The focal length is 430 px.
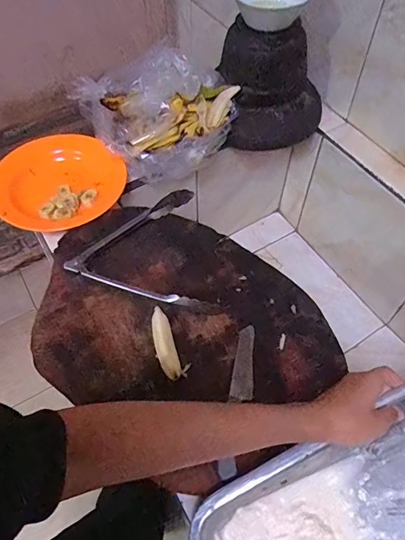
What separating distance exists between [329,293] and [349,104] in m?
0.379

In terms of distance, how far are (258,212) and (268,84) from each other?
13.39 inches

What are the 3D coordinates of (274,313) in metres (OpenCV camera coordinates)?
(0.094, 0.057, 0.560)

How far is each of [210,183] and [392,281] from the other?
38.9cm

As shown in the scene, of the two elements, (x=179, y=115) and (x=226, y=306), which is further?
(x=179, y=115)

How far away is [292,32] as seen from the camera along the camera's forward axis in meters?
0.678

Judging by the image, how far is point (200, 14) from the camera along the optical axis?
1154 millimetres

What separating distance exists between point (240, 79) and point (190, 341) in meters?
0.459

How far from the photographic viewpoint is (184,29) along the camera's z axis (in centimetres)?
120.5

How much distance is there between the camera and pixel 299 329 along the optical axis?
1.786ft

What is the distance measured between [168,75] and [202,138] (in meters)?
0.141

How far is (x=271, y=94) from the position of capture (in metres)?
0.714

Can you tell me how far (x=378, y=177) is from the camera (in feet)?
2.420

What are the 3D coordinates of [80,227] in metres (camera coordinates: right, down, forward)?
(-0.179, -0.062, 0.626)

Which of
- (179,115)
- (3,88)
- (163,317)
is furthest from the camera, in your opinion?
(3,88)

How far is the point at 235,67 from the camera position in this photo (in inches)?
28.16

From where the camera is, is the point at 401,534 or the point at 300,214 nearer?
the point at 401,534

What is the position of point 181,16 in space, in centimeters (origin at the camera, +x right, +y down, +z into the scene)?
(-5.8, -70.2, 118.3)

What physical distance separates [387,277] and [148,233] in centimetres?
47.2

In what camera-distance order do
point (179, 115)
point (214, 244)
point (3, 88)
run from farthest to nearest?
point (3, 88)
point (179, 115)
point (214, 244)

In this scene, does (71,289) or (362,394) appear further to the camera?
(71,289)

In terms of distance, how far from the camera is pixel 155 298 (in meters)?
0.544

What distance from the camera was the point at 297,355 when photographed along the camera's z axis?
523 mm
